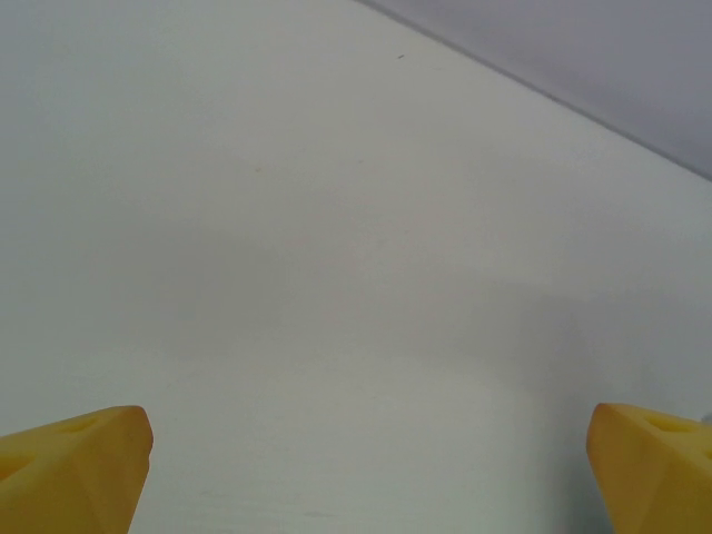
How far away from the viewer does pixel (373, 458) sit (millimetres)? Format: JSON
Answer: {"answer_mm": 259}
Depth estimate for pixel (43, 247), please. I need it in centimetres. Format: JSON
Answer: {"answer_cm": 22.7}
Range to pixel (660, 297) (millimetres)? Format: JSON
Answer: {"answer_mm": 467}
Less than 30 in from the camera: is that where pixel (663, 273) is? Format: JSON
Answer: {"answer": true}
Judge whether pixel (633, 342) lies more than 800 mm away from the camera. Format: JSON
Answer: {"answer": false}
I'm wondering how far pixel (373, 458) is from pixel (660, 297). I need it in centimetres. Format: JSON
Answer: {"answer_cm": 39.1}
